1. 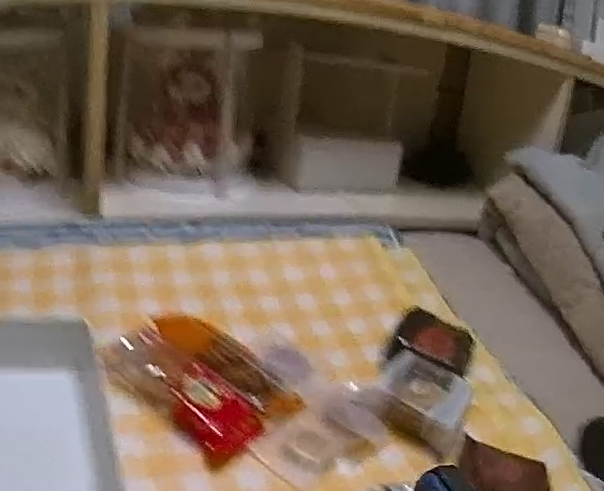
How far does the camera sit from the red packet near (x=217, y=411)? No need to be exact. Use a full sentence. In camera coordinates, the red packet near (x=217, y=411) has a depth of 39 cm.
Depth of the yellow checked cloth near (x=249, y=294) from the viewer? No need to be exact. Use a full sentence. Along the camera's viewing axis, the yellow checked cloth near (x=249, y=294) is 54 cm out.
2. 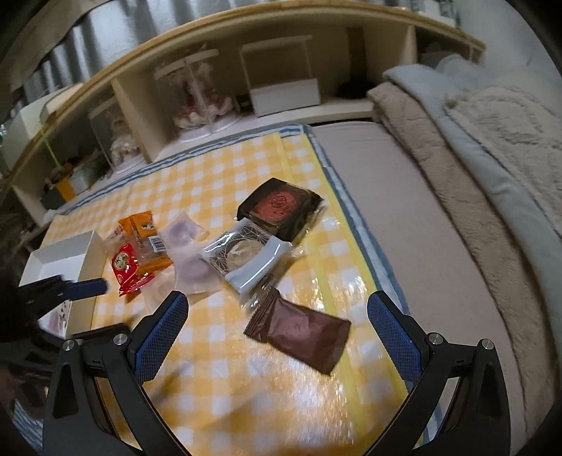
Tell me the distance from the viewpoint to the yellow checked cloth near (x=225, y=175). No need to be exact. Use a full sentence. Relative to the camera, the yellow checked cloth near (x=225, y=175) sits at a depth of 33 cm.
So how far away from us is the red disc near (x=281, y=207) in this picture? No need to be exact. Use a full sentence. The camera is separated from the red disc near (x=281, y=207) by 24 cm.
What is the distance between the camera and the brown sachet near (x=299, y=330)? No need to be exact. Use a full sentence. In this image, the depth of the brown sachet near (x=299, y=330) is roughly 17 cm.
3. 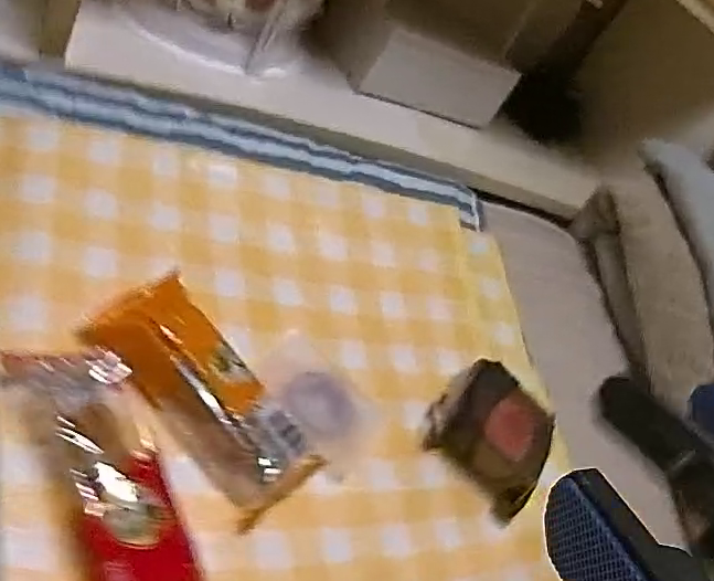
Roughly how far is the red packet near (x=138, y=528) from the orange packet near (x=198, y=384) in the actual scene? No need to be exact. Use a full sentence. The straight-line distance between the red packet near (x=138, y=528) and the orange packet near (x=198, y=384) is 8 cm.
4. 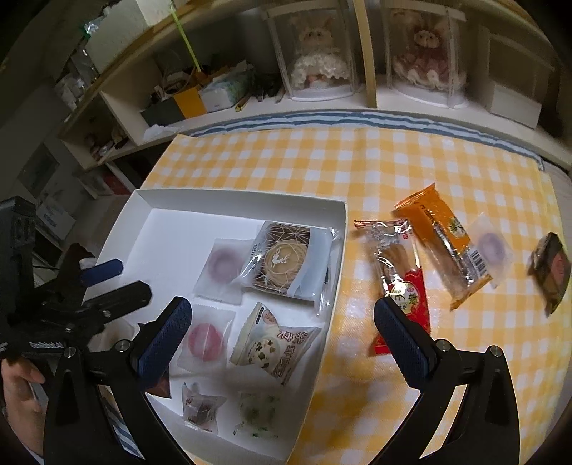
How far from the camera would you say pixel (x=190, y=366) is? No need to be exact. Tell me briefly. The scene depth at pixel (x=190, y=366) is 18 cm.
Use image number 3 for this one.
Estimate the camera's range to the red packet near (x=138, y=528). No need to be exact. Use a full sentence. The estimated depth of the red packet near (x=138, y=528) from the camera is 28 cm.
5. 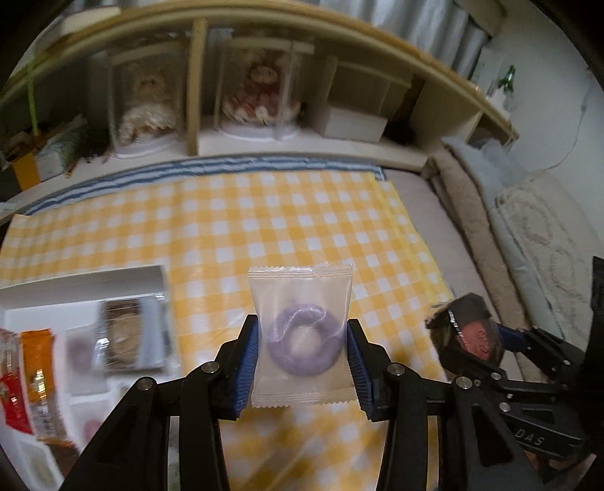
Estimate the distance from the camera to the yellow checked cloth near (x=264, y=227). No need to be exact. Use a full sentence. The yellow checked cloth near (x=264, y=227) appears at a camera distance of 26 cm.
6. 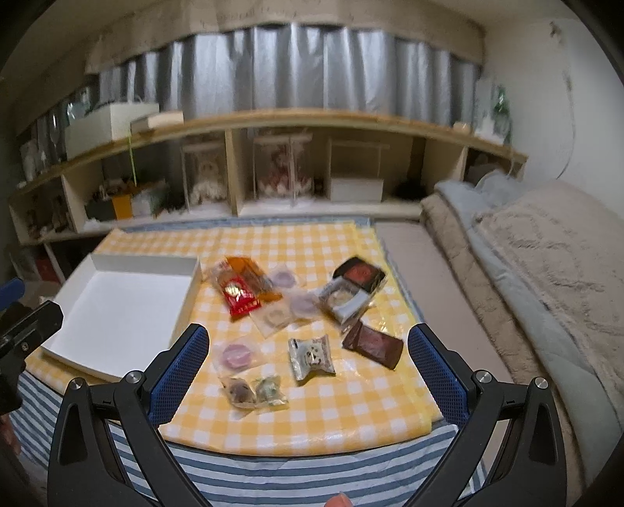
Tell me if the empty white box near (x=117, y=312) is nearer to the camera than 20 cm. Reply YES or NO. NO.
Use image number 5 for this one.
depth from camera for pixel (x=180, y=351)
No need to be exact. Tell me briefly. Pixel (x=180, y=351) has a depth from the camera of 17 cm.
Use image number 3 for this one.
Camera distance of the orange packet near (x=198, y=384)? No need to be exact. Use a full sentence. The orange packet near (x=198, y=384) has a depth from the camera of 32 cm.
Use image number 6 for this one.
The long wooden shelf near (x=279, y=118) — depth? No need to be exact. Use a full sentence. The long wooden shelf near (x=279, y=118) sits 49 cm from the camera.
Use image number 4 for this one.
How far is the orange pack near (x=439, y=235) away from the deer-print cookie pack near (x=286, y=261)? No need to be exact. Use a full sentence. The distance from the orange pack near (x=439, y=235) to the deer-print cookie pack near (x=286, y=261) is 14 cm.
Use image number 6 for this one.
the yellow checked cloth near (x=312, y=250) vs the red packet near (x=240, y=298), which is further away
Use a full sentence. Looking at the yellow checked cloth near (x=312, y=250) and the red packet near (x=240, y=298), the one further back is the yellow checked cloth.
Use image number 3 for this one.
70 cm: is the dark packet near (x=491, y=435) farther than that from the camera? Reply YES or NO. NO.
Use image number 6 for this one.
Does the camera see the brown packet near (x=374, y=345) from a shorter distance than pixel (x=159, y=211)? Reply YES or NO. YES.
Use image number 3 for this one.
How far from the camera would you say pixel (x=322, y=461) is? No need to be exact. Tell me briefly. From the lens, pixel (x=322, y=461) is about 37 cm away.
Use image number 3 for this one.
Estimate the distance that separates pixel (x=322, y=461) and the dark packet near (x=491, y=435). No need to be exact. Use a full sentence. Measured point to point, pixel (x=322, y=461) and the dark packet near (x=491, y=435) are 11 cm apart.
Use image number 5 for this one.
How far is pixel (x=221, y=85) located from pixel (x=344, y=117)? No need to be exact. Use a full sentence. The segment joining pixel (x=221, y=85) and pixel (x=344, y=117) has a length of 23 cm.
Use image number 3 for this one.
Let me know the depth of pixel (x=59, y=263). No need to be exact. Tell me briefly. The depth of pixel (x=59, y=263) is 34 cm.
